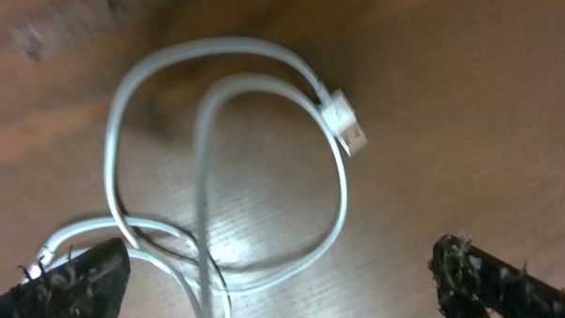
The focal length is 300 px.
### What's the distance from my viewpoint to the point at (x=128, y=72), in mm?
129 mm.

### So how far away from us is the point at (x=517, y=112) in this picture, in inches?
6.0 in.

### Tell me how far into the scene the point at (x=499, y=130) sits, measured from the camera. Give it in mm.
155 mm.

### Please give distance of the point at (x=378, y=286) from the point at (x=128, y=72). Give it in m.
0.167 m.

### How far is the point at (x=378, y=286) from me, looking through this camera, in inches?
6.7 in.

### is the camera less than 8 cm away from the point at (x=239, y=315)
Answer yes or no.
No.

